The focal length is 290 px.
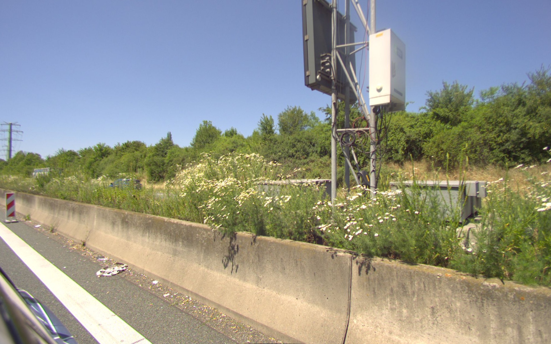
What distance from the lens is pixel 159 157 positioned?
51282 mm

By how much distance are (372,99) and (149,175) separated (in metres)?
51.4

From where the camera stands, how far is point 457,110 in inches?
988

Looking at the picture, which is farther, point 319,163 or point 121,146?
point 121,146

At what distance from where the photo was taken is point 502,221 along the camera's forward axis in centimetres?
1270

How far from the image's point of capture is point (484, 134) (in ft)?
71.9

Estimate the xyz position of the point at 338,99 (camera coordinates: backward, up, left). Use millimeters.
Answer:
(-3429, 836, -806)

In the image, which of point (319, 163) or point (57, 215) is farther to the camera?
point (319, 163)

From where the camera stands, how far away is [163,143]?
2219 inches

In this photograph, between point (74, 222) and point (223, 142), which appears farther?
point (223, 142)

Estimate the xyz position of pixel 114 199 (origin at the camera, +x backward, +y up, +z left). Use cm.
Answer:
(-631, -60, 345)

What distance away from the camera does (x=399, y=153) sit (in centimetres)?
2596

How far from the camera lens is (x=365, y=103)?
10.9ft

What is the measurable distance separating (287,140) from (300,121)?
4.90 m

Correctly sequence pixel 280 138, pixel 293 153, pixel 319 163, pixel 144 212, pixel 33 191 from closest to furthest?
1. pixel 144 212
2. pixel 33 191
3. pixel 319 163
4. pixel 293 153
5. pixel 280 138

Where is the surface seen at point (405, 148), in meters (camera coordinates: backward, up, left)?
(-25.73, 2.00, -12.10)

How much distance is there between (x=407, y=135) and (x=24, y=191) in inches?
1041

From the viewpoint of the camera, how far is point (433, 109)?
26.9 metres

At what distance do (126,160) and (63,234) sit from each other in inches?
2301

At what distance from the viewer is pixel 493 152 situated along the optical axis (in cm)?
2192

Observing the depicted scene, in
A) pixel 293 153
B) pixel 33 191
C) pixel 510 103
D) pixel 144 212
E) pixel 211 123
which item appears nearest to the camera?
pixel 144 212

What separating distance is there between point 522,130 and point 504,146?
4.69 ft

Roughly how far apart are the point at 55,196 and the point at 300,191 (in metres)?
9.89
